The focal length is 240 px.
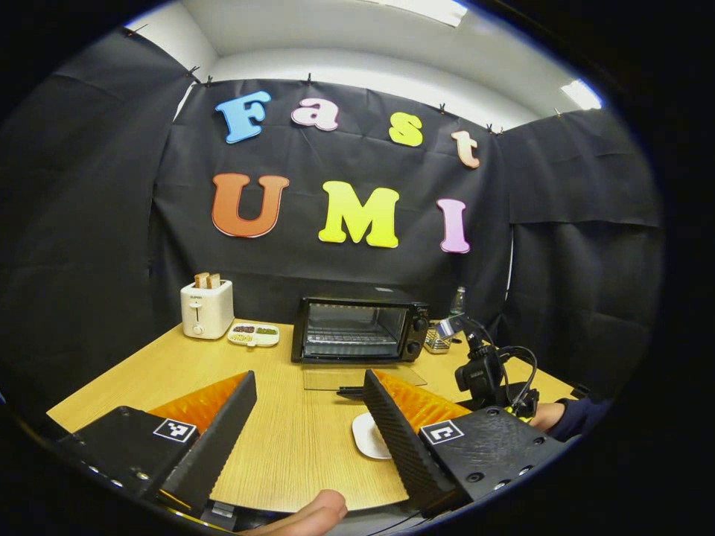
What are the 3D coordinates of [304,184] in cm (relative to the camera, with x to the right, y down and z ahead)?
(-19.7, -37.7, 87.7)

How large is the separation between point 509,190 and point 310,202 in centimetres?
106.4

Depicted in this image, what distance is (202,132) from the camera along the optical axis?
684 mm

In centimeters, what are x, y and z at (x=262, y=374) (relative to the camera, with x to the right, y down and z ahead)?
(-19.0, 25.6, 42.3)

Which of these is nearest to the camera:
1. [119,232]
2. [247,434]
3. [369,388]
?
[369,388]

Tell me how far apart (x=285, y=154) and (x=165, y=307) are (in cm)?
85.6

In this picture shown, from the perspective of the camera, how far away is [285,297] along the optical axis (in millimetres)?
858

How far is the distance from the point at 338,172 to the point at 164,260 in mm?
806

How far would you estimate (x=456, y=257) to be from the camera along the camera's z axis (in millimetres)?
1050

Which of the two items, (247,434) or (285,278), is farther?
(285,278)

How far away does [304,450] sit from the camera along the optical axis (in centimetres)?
22.7

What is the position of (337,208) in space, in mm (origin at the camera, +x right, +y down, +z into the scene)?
(-73, -272, 921)

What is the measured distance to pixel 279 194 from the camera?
33.18 inches

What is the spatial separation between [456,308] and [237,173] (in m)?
1.004

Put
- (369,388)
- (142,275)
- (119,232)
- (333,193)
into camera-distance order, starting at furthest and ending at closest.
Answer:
(333,193), (142,275), (119,232), (369,388)

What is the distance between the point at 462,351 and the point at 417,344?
236 mm

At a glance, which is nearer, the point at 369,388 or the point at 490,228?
the point at 369,388

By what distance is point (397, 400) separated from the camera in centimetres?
10.3

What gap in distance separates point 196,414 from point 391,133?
125.9 centimetres

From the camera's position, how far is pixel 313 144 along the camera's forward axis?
88.0 cm

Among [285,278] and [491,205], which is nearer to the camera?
[285,278]

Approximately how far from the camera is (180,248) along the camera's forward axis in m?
0.696

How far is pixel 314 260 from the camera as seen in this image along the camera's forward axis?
0.893 metres
